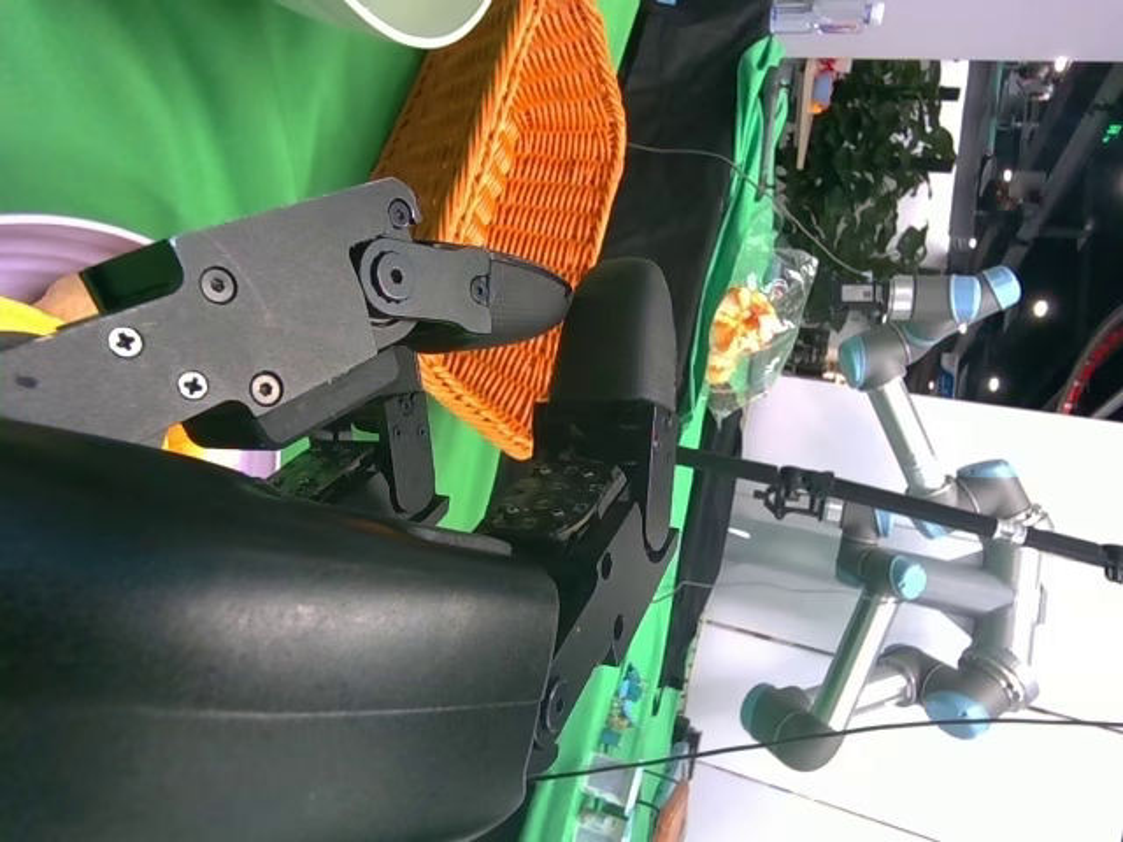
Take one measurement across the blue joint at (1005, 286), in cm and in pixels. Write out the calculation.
Real span ~ 7.1 cm
Edge pixels: (994, 267), (1015, 303)
Span in pixels = sqrt((1015 - 994)**2 + (303 - 267)**2) = 42 px
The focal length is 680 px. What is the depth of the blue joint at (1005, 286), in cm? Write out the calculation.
Distance from the camera = focal length * real span / span in pixels = 680 * 7.1 / 42 = 115.0 cm
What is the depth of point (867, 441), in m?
1.793
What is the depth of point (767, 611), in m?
1.699
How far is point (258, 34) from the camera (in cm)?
30.2
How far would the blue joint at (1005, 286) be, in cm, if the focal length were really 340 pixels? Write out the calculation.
Distance from the camera = focal length * real span / span in pixels = 340 * 7.1 / 42 = 57.5 cm
